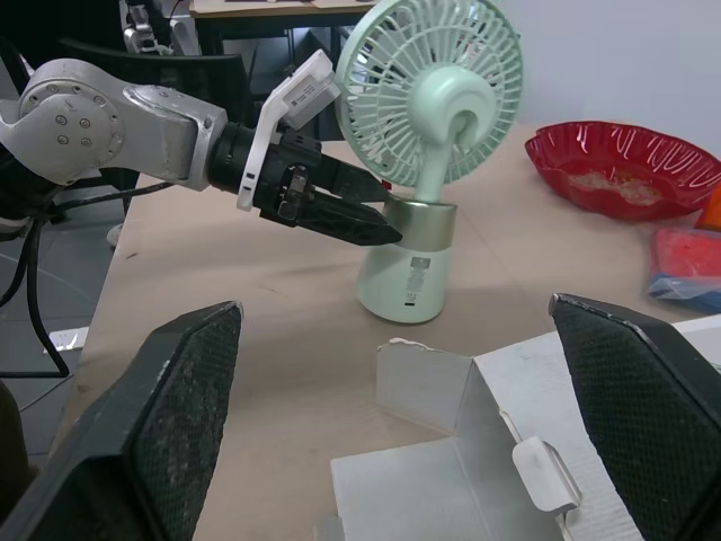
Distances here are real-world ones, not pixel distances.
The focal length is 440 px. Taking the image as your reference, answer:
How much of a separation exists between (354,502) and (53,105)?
28.8cm

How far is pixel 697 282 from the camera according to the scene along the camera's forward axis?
14.93 inches

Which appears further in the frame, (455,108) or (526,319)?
(526,319)

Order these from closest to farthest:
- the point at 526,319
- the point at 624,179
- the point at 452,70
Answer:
the point at 452,70, the point at 526,319, the point at 624,179

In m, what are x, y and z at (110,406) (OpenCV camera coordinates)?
(-0.035, 0.018, 0.060)

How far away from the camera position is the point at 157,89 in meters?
0.290

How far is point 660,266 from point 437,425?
10.78 inches

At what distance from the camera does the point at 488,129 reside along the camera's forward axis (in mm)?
315

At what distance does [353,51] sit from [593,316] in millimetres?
264

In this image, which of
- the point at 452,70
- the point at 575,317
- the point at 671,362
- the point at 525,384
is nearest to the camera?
the point at 671,362

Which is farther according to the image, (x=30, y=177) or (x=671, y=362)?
(x=30, y=177)

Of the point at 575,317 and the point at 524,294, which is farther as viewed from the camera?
the point at 524,294

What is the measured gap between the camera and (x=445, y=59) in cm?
29.9

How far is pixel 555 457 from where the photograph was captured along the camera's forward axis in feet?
0.645

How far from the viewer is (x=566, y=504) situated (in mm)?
182

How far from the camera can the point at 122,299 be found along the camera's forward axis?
408mm

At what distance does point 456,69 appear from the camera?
0.969 feet

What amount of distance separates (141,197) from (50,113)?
31.6 cm

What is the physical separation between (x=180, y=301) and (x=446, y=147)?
0.882ft

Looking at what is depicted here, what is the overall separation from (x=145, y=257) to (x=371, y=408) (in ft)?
0.954

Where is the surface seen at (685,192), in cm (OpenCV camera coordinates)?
(39.1, -9.8, 53.4)

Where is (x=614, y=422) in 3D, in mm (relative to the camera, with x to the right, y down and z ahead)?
(43, 26, 76)

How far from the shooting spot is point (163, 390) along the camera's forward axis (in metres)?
0.063
